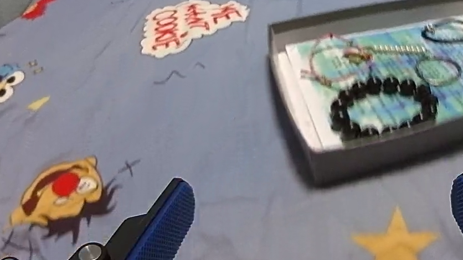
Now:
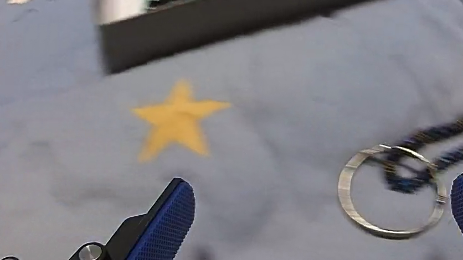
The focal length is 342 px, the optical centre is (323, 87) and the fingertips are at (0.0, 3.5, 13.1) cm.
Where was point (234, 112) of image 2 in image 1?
[443, 242]
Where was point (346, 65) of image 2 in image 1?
out of view
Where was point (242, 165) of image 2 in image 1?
out of view
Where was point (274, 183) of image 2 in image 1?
out of view
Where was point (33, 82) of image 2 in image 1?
[211, 178]
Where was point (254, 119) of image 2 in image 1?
[458, 248]
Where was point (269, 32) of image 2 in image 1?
[462, 156]
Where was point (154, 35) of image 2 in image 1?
[366, 159]
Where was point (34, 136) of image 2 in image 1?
[245, 257]
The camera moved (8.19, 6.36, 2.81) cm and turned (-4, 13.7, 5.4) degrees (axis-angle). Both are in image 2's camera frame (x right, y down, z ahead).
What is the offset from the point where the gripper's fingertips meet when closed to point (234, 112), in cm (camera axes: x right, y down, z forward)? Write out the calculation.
Match in image 1: (443, 242)
Lens distortion: too large to triangulate
Depth ≈ 17.4 cm
Right of the camera ≈ -4.7 cm
Down from the camera ≈ 1.3 cm
From the fingertips = (right, down, depth) − fingertips = (-4.7, 1.3, 17.4) − (0.0, 3.5, 13.1) = (-4.7, -2.2, 4.3) cm
Between the fingers? no
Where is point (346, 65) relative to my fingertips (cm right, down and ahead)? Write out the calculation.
Match in image 1: out of view, so can't triangulate
Depth ≈ 20.3 cm
Right of the camera = (x − centre x) × depth / focal length = (346 − 323) × 20.3 / 342 = 1.4 cm
Down from the camera = (y − centre y) × depth / focal length = (65 − 87) × 20.3 / 342 = -1.3 cm
From the fingertips = (right, down, depth) − fingertips = (1.4, -1.3, 20.3) − (0.0, 3.5, 13.1) = (1.4, -4.8, 7.2) cm
Between the fingers? no
